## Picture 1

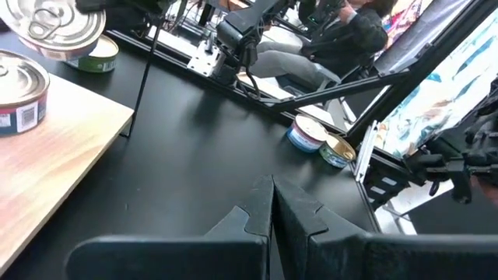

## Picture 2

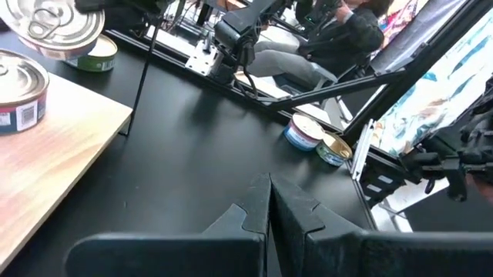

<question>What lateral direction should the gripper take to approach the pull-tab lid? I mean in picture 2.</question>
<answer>left</answer>
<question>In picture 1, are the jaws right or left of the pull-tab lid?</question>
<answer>right</answer>
